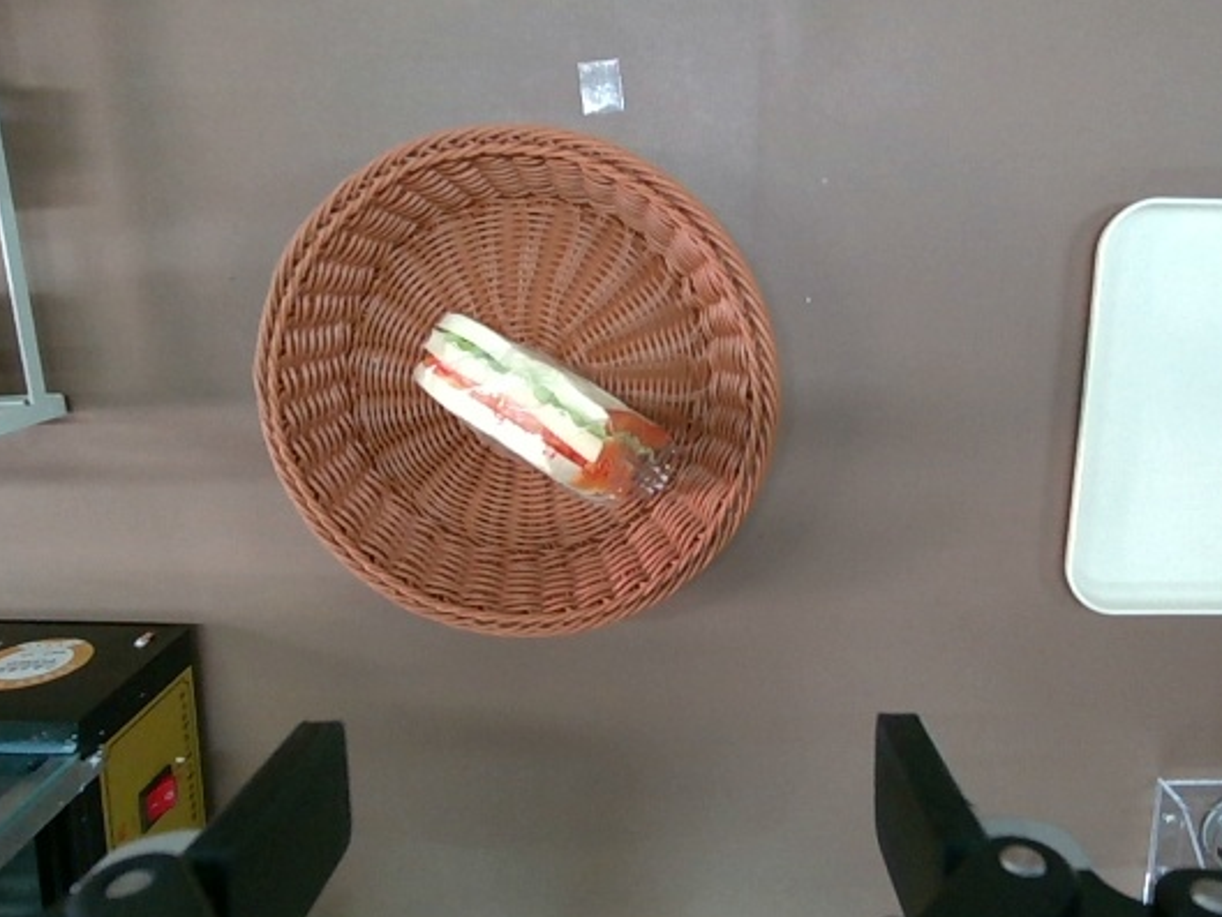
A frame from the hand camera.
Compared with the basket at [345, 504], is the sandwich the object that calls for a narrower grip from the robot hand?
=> yes
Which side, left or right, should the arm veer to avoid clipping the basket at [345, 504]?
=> right
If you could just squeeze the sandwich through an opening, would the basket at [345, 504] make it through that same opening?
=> no
